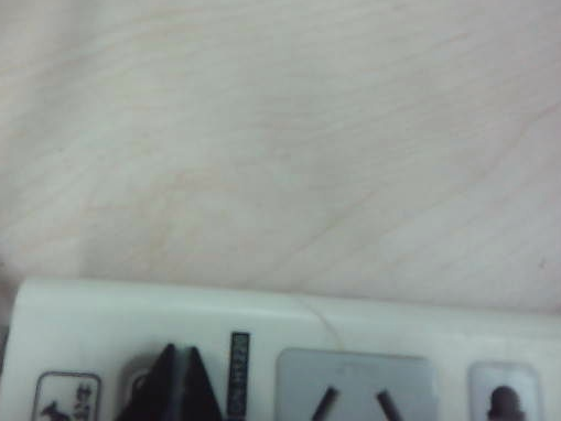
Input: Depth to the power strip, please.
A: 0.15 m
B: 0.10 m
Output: B
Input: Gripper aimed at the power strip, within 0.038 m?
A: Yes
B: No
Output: A
